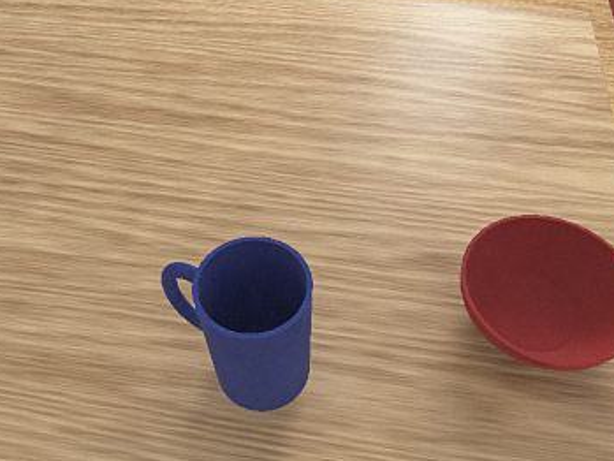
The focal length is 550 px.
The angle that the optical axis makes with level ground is 53°.
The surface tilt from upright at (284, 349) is 0°.
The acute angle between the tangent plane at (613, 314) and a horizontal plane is 60°.
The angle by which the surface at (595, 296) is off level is 48°.
